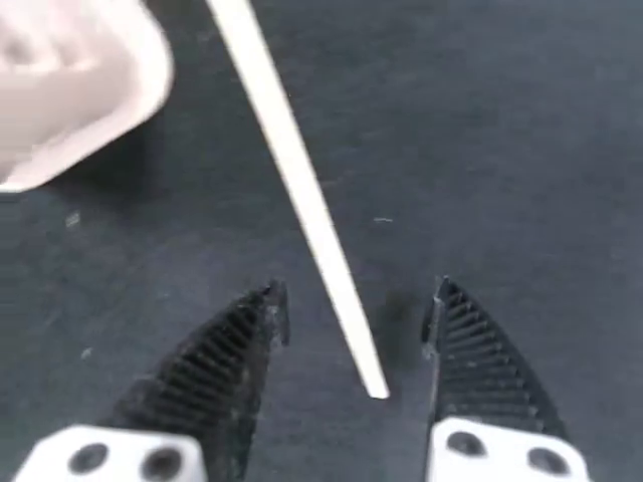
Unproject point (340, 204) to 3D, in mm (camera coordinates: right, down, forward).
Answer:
(1, -14, 170)

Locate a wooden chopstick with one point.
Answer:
[292, 171]

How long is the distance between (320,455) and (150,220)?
0.133 m

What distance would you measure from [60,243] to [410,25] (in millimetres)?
145

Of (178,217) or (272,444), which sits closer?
(178,217)

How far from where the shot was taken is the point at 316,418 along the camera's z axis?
0.205 metres

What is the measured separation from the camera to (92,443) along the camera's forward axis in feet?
0.241

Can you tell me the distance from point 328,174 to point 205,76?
5.2 centimetres

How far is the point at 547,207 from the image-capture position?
0.175 metres

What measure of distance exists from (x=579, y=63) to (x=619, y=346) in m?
0.123

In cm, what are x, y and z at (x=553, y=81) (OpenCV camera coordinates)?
(7.5, -5.6, 15.8)

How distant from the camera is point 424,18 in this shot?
0.149 meters

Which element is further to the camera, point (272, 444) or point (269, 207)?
point (272, 444)

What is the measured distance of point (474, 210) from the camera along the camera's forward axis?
0.572 ft

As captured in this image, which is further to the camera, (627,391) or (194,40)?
(627,391)

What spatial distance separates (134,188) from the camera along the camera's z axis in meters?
0.160

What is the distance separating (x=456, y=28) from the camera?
0.151 metres

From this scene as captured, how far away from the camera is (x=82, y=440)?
7.4 cm
